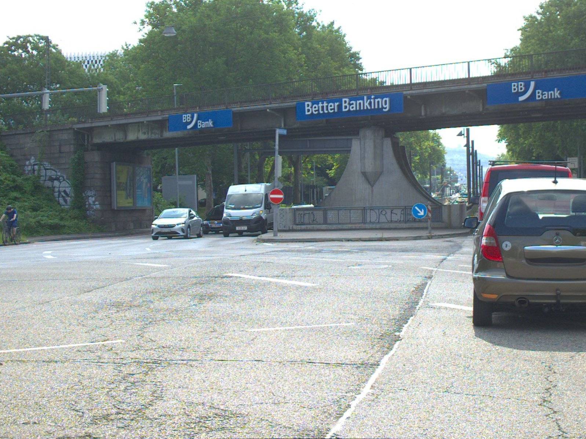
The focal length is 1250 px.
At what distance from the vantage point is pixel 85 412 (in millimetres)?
9414

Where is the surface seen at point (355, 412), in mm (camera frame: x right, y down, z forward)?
(464, 1422, 9304)

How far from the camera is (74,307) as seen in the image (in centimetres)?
1688

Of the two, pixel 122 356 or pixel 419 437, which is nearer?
pixel 419 437

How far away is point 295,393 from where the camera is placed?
10086mm

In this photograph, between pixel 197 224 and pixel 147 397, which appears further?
pixel 197 224

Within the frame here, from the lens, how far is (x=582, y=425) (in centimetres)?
874

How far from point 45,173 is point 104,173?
4.33 metres

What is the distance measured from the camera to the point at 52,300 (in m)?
18.0

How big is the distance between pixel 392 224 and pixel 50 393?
4596cm

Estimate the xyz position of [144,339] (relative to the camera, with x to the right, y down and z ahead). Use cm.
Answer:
(-160, 128, 1349)

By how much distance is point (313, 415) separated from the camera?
9.20 m

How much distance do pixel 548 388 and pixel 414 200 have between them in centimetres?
4934

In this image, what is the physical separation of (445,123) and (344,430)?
178ft

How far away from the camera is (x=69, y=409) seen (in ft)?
31.2

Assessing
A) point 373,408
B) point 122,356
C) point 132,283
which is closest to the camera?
point 373,408

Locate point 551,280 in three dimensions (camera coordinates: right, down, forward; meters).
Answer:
(2.74, 0.64, 13.24)

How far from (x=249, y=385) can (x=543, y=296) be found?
4055 mm

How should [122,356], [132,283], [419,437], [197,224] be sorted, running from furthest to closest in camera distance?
[197,224], [132,283], [122,356], [419,437]

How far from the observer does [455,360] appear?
12.0 metres

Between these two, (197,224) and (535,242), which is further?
(197,224)

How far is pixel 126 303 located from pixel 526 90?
125 ft

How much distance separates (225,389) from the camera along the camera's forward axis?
1037 centimetres
